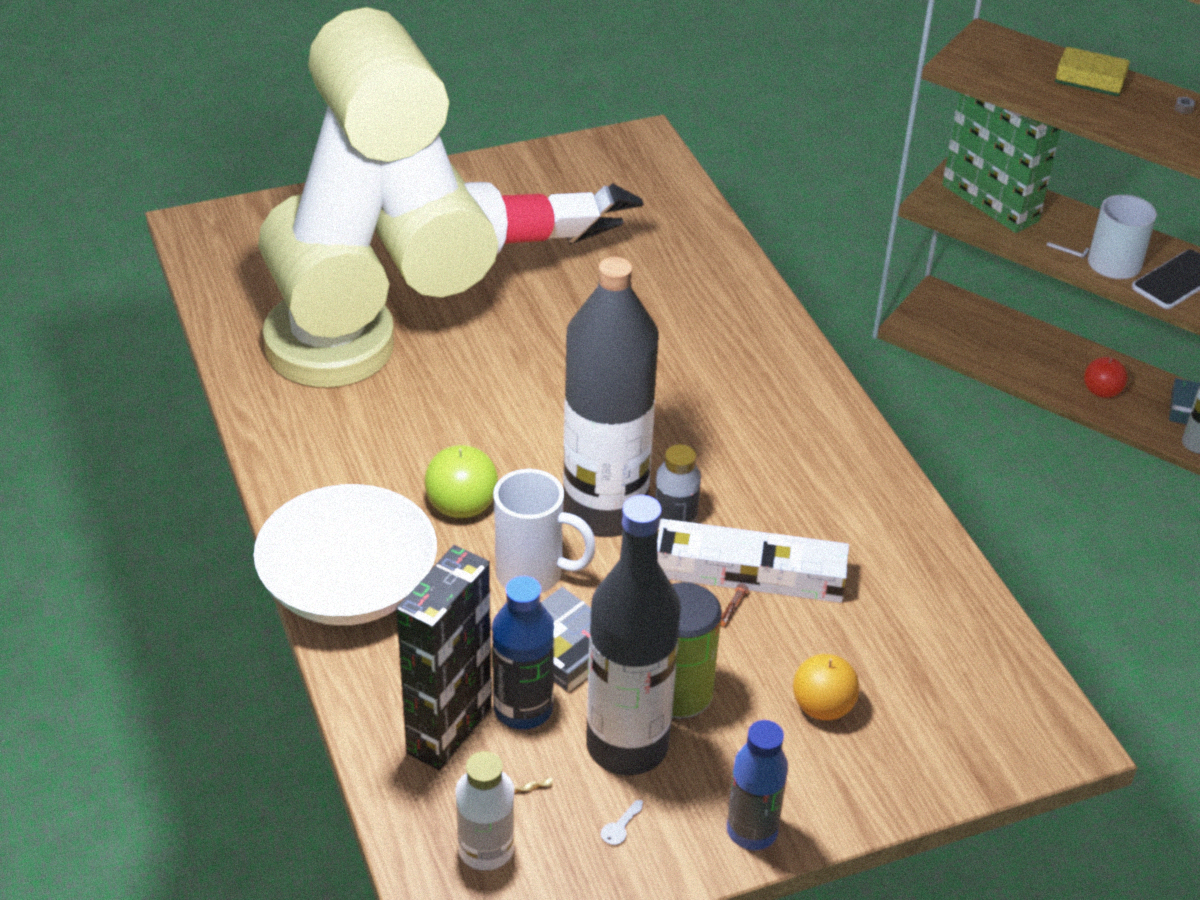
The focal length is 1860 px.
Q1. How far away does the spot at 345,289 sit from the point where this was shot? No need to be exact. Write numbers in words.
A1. one hundred ninety-seven centimetres

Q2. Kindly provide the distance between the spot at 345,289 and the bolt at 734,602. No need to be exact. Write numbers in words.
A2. fifty-four centimetres

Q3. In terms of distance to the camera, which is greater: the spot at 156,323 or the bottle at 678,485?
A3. the spot at 156,323

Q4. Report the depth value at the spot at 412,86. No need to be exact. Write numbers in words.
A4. one hundred eighty-four centimetres

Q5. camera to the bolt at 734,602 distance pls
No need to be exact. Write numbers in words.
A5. one hundred eighty-one centimetres

